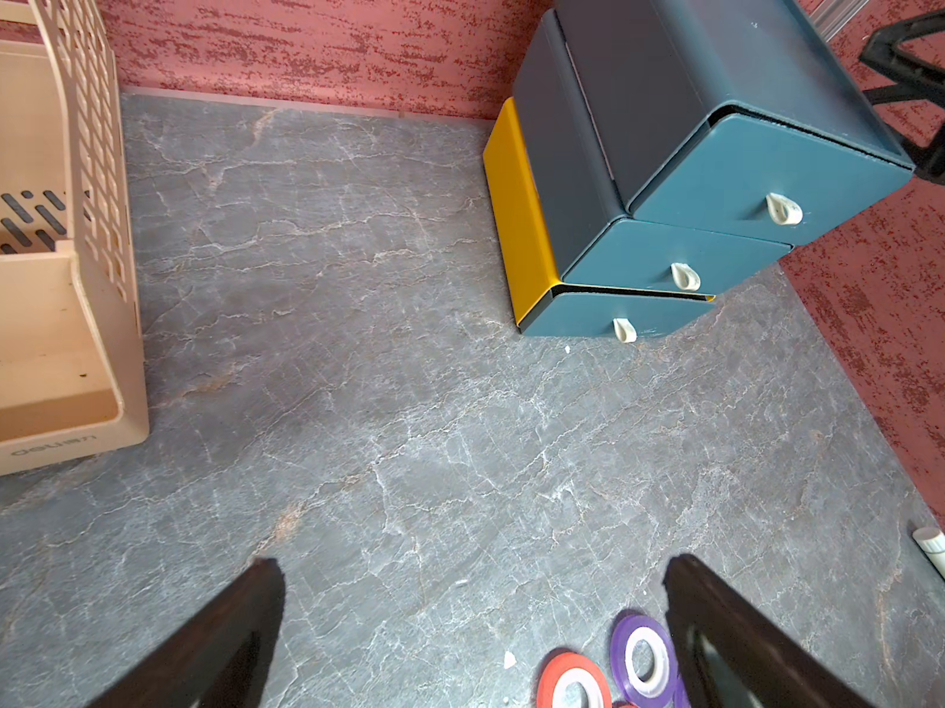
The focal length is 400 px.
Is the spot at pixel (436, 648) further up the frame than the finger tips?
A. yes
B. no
B. no
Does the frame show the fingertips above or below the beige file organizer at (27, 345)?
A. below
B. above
A. below
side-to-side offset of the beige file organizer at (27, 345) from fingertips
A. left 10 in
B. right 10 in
A. left 10 in
